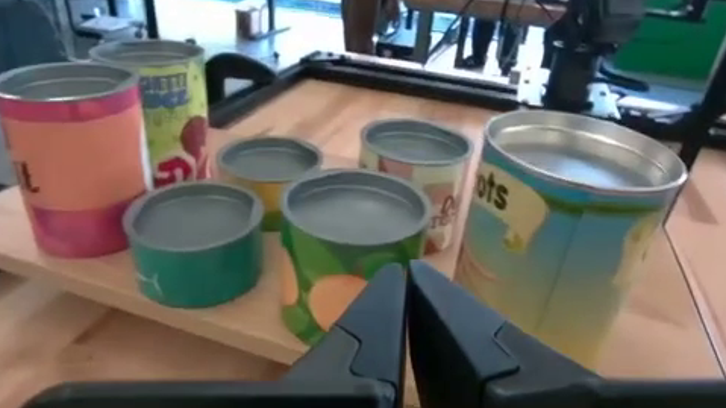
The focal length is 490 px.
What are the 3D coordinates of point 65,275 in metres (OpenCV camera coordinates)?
(-0.148, 0.035, 0.242)

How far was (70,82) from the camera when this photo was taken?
0.809 feet

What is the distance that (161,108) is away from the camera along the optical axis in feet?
0.928

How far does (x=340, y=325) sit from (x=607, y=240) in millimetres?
116

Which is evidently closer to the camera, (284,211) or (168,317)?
(284,211)

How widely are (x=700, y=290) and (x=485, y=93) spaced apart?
39.3cm

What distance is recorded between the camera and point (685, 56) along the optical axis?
10.762ft

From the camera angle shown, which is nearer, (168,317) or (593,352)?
(593,352)

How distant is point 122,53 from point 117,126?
87mm

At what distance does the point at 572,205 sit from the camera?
0.152m

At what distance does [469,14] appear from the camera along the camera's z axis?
1838 mm

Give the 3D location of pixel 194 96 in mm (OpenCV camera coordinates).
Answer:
(-103, -66, 298)

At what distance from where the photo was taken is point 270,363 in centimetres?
26.1

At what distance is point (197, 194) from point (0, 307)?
137mm

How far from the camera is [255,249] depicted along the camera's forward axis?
239 mm

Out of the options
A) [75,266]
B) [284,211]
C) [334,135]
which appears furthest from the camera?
[334,135]

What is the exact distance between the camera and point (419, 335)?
0.091 m

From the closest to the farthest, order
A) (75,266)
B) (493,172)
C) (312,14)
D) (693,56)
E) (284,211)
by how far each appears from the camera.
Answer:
(493,172)
(284,211)
(75,266)
(693,56)
(312,14)

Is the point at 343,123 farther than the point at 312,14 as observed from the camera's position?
No

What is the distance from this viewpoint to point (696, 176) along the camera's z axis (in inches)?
20.99

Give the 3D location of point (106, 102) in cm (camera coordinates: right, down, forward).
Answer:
(-11.9, -4.7, 22.5)

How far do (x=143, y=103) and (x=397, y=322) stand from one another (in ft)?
0.822

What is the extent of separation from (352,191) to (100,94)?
12.4cm
